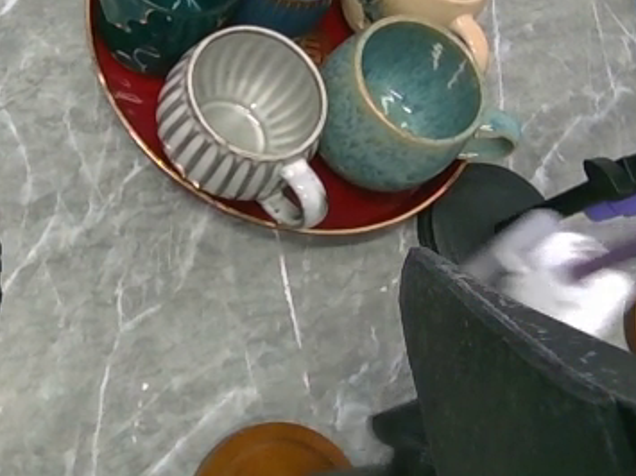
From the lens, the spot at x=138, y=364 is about 409 mm away.
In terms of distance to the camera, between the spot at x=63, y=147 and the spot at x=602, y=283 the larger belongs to the spot at x=63, y=147.
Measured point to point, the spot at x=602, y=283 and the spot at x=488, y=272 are 41 mm apart.
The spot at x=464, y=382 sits 114 mm from the camera.
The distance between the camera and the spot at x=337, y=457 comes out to 432 mm.
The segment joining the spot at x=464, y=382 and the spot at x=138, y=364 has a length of 325 mm.
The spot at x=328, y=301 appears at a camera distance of 470 mm.
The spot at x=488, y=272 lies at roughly 257 mm from the camera.
